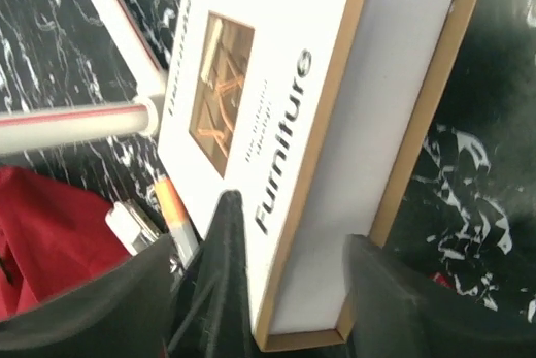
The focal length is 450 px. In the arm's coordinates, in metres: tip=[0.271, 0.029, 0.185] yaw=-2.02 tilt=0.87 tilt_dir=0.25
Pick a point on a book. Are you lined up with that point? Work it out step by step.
Book: pixel (273, 66)
Where the gripper would land if lowered vertically: (430, 158)
Error right in the image ≈ -0.025 m
Error up in the image ≈ 0.057 m
Image right, in the arm's axes = (cos(yaw), sin(yaw)) = (cos(-2.02), sin(-2.02)) = (-0.434, -0.901)
Image up, in the arm's axes = (-sin(yaw), cos(yaw)) = (0.901, -0.434)
Move = error right · image right + error up · image up = -0.025 · (-0.434, -0.901) + 0.057 · (0.901, -0.434) = (0.062, -0.002) m
Target = tip + move = (0.271, 0.029) + (0.062, -0.002) = (0.333, 0.027) m
Length of the move = √(0.062² + (-0.002)²) = 0.062 m
Lined up (within 0.02 m)? 0.062 ≥ 0.02, so no
